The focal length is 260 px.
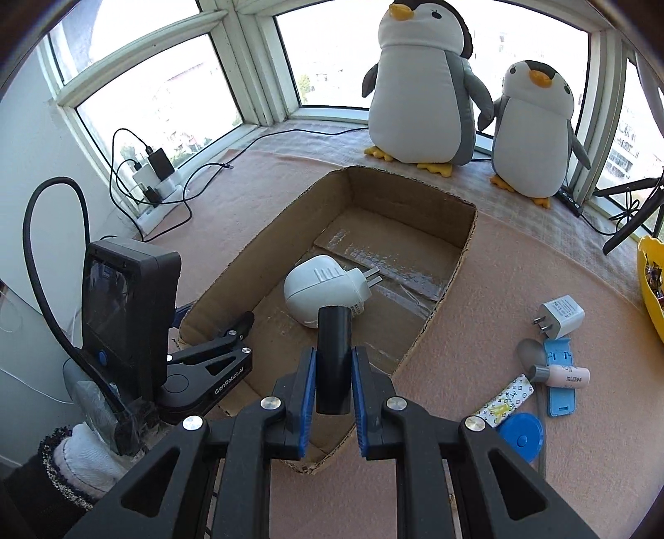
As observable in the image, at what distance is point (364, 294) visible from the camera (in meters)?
0.210

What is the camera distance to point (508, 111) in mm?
219

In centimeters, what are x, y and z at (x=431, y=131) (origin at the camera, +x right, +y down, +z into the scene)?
(13.9, -22.4, 29.6)

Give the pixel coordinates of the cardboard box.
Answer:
(452, 282)

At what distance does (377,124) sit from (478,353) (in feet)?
1.155

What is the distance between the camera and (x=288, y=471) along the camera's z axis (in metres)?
0.174

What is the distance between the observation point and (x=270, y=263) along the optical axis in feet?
0.845

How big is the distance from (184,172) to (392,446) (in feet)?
2.068

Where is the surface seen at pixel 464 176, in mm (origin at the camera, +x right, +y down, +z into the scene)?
(202, -174, 332)

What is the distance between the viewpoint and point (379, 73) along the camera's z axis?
0.276 m

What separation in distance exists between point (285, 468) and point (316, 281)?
162 millimetres

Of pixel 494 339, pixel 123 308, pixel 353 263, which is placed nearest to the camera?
pixel 123 308

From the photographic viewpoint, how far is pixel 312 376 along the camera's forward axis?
9.8 cm

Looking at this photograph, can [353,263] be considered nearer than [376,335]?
No

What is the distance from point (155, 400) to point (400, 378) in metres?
0.184

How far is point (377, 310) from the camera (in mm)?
235

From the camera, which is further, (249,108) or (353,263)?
(249,108)

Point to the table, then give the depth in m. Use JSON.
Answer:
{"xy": [519, 265], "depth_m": 0.234}

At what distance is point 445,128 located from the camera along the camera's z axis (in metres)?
0.285

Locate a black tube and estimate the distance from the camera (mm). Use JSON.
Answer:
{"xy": [333, 357], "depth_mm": 110}
